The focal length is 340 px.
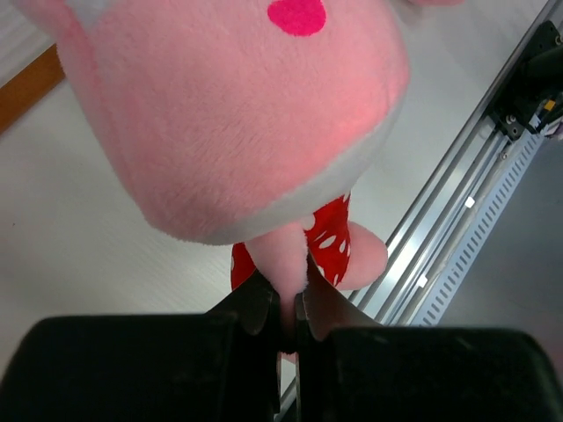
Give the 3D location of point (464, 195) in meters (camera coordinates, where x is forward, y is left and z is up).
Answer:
(0.470, -0.245, 0.022)

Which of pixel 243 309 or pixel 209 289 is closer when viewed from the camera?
pixel 243 309

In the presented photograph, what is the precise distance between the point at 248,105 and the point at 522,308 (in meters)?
0.604

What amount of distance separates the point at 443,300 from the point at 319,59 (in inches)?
17.87

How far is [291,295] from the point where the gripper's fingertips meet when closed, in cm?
5.7

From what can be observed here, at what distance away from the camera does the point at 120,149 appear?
0.262 ft

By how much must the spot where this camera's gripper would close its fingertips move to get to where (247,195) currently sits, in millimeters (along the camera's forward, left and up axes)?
(-69, 10, 23)

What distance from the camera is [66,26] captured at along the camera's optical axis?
7.5 cm

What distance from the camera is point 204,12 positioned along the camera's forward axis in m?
0.073

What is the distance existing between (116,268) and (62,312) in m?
0.054

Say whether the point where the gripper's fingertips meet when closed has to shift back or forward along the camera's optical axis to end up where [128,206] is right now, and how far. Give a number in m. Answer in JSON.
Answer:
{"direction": "forward", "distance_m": 0.158}

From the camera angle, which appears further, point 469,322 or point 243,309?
point 243,309

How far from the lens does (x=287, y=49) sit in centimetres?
7.7

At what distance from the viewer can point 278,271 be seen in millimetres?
101

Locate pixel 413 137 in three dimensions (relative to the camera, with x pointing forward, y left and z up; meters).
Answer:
(0.436, -0.163, 0.094)

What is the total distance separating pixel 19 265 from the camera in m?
0.275

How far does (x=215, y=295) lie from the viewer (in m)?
0.339

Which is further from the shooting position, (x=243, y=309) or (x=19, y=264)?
(x=19, y=264)

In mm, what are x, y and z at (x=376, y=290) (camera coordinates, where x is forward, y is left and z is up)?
(413, -108, -95)

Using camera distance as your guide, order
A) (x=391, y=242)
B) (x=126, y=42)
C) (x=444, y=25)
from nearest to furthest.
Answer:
(x=126, y=42) → (x=391, y=242) → (x=444, y=25)

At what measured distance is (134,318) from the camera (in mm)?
34

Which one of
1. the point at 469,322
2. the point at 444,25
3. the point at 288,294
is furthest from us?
the point at 444,25

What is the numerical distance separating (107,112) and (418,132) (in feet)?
1.393

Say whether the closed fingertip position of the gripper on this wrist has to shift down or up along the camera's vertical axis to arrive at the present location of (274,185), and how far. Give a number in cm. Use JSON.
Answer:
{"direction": "up", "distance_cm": 2.5}

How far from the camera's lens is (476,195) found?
0.478m

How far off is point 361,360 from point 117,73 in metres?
0.076

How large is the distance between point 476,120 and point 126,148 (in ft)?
1.696
